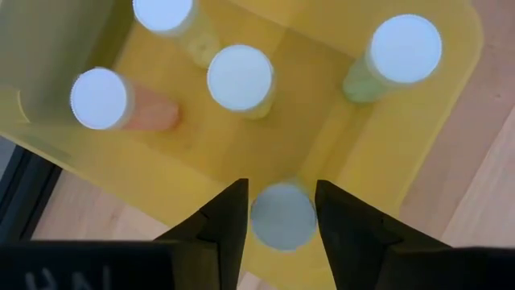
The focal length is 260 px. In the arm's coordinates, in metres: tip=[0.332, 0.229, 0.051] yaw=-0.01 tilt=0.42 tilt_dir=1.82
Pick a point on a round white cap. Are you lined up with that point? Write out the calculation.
Round white cap: pixel (283, 214)
Where the gripper would land: (283, 192)
Offset right in the picture ~ 0.000 m
Offset up in the picture ~ -0.007 m
Picture right, in the arm's axes = (cos(yaw), sin(yaw)) = (cos(-0.01), sin(-0.01)) = (1.000, -0.010)
Picture up, in the arm's axes = (-sin(yaw), cos(yaw)) = (0.010, 1.000)
Move = offset right * picture right + offset up * picture up = 0.000 * (1.000, -0.010) + (-0.007) * (0.010, 1.000) = (0.000, -0.007) m
New position = tip + move = (0.332, 0.229) + (0.000, -0.007) = (0.332, 0.222) m
Distance to move = sqrt(0.000**2 + (-0.007)**2) = 0.007 m
Lined up (within 0.02 m)? 0.007 < 0.02, so yes
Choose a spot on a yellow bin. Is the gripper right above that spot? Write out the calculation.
Yellow bin: pixel (326, 138)
Where the gripper would land: (283, 192)
Offset right in the picture ~ 0.025 m
Offset up in the picture ~ 0.027 m
Picture right, in the arm's axes = (cos(yaw), sin(yaw)) = (cos(-0.01), sin(-0.01)) = (1.000, -0.010)
Picture up, in the arm's axes = (-sin(yaw), cos(yaw)) = (0.010, 1.000)
Move = offset right * picture right + offset up * picture up = 0.025 * (1.000, -0.010) + 0.027 * (0.010, 1.000) = (0.025, 0.027) m
New position = tip + move = (0.332, 0.229) + (0.025, 0.027) = (0.357, 0.256) m
Distance to move = sqrt(0.025**2 + 0.027**2) = 0.037 m
Lined up (within 0.02 m)? 0.037 >= 0.02, so no
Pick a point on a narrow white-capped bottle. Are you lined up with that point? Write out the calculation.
Narrow white-capped bottle: pixel (174, 18)
Where the gripper would land: (283, 192)
Offset right in the picture ~ -0.043 m
Offset up in the picture ~ 0.071 m
Picture right, in the arm's axes = (cos(yaw), sin(yaw)) = (cos(-0.01), sin(-0.01)) = (1.000, -0.010)
Picture up, in the arm's axes = (-sin(yaw), cos(yaw)) = (0.010, 1.000)
Move = offset right * picture right + offset up * picture up = -0.043 * (1.000, -0.010) + 0.071 * (0.010, 1.000) = (-0.042, 0.071) m
New position = tip + move = (0.332, 0.229) + (-0.042, 0.071) = (0.290, 0.300) m
Distance to move = sqrt((-0.042)**2 + 0.071**2) = 0.082 m
Lined up (within 0.02 m)? 0.082 >= 0.02, so no
